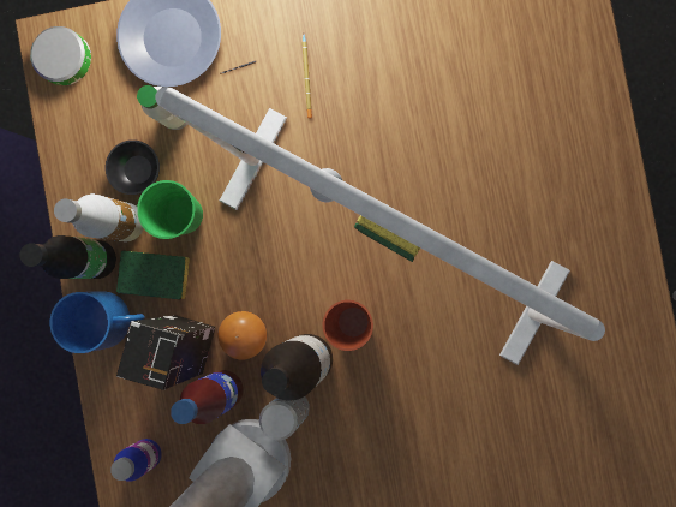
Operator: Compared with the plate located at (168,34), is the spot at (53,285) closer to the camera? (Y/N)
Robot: N
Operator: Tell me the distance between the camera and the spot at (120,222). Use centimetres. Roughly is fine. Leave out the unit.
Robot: 127
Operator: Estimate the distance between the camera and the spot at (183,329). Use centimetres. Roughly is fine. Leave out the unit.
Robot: 121
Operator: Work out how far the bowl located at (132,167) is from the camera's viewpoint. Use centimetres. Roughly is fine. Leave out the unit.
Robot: 137
